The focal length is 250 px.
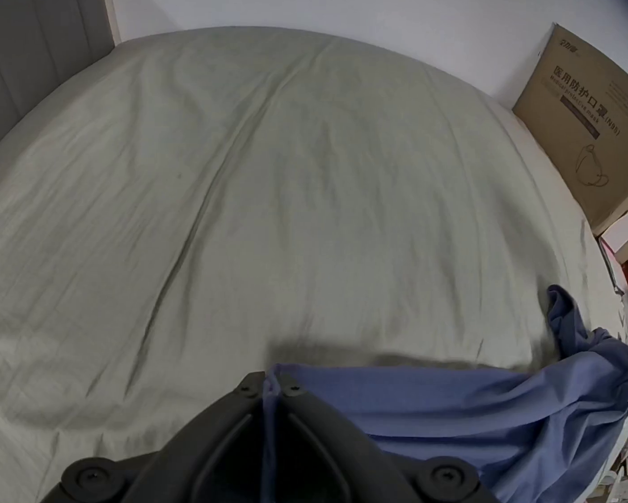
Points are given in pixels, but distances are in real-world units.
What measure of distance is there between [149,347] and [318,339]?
10.7 cm

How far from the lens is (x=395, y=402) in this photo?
14.4 centimetres

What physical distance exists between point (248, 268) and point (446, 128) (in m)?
0.400

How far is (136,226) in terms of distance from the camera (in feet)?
0.541

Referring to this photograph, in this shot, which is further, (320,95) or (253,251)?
(320,95)

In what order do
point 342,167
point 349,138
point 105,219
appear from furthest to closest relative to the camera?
point 349,138 > point 342,167 > point 105,219

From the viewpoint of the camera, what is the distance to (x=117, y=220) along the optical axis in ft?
0.536

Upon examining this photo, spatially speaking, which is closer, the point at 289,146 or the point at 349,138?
the point at 289,146

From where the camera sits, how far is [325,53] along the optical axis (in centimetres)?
46.1

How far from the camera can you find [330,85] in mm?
353

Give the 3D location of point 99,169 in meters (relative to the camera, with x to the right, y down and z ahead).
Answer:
(-0.213, -0.090, 0.187)

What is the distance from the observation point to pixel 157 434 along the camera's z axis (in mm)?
100

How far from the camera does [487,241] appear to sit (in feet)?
0.794

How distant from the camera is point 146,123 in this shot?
23.5cm

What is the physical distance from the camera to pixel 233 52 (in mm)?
400

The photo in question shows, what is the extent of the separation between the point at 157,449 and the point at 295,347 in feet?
0.349

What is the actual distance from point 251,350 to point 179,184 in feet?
0.496

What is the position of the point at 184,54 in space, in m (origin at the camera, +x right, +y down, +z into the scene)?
(-0.242, -0.419, 0.380)

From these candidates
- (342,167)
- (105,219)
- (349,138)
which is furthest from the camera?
(349,138)

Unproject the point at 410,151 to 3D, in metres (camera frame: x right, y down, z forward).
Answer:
(0.122, -0.123, 0.290)

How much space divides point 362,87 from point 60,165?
45.7cm

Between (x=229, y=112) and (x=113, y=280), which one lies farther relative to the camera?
(x=229, y=112)

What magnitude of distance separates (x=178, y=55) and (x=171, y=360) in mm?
573
